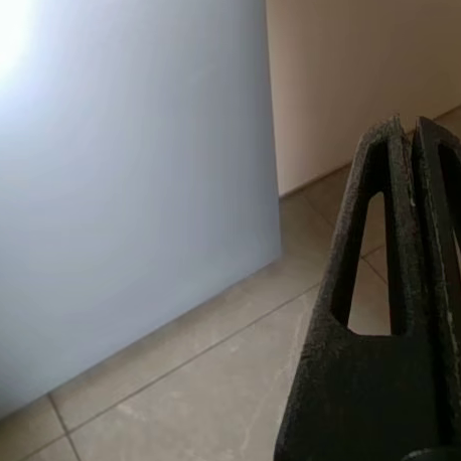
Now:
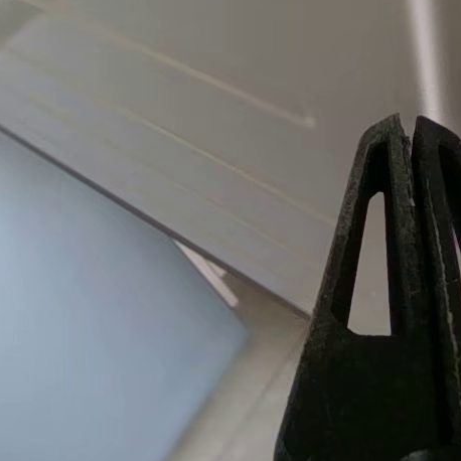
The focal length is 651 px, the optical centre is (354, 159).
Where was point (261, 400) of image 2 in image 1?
[284, 305]
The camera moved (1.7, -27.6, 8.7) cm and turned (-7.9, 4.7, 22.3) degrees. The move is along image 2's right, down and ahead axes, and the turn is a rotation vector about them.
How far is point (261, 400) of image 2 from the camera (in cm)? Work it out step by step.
In image 1: (284, 305)
Lens distortion: small
Corrected for the turn = (284, 305) rotated by (7.9, -4.7, -22.3) degrees = (276, 241)
Shift in y = 241 - 400 = -159 px
Pixels from centre = 241 - 159 = 82 px
Depth = (focal length * move down - pixels from centre * move ahead) / shift = (651 * (-27.6) - 82 * 8.7) / (-159) = (-17967.6 - 713.4) / (-159) = -18681 / (-159) = 117.5 cm
